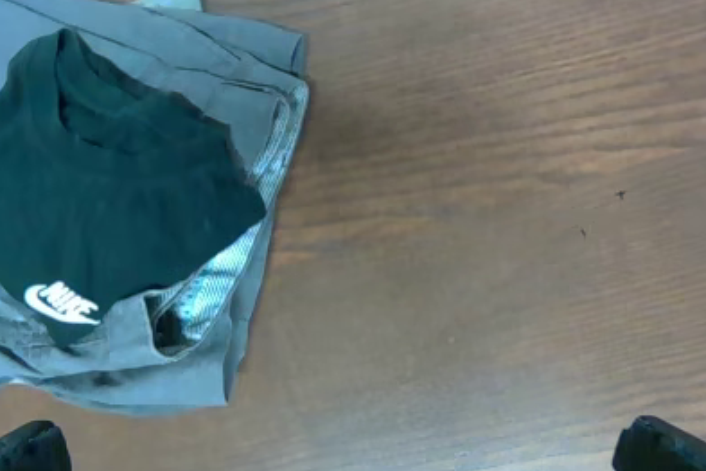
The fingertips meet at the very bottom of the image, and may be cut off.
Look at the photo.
the black T-shirt at pixel (x=85, y=191) along-axis offset from the gripper tips:
9.9 inches
the logo at pixel (x=49, y=299) depth:
12.9 inches
tool tip to the grey garment at pixel (x=214, y=56) along axis:
14.0 inches
shift to point the gripper at the grey garment at pixel (x=214, y=56):
3.6 inches to the left / 0.4 inches up
